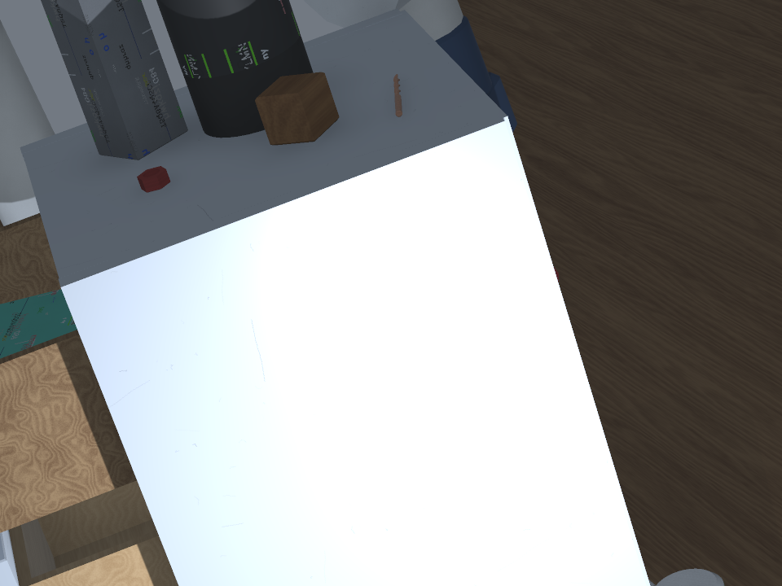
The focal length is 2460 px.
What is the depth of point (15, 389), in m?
1.391
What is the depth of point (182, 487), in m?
1.409
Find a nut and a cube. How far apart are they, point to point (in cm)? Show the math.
Nut: pixel (153, 179), depth ~ 144.5 cm
Cube: pixel (297, 108), depth ~ 143.3 cm
Difference across the image ~ 9.4 cm
Depth difference = 144.5 - 143.3 = 1.2 cm
Total distance = sqrt(difference across the image**2 + depth difference**2) = sqrt(9.4**2 + 1.2**2) = 9.5 cm
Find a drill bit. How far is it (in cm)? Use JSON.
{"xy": [397, 97], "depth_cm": 145.5}
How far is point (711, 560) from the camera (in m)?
3.611
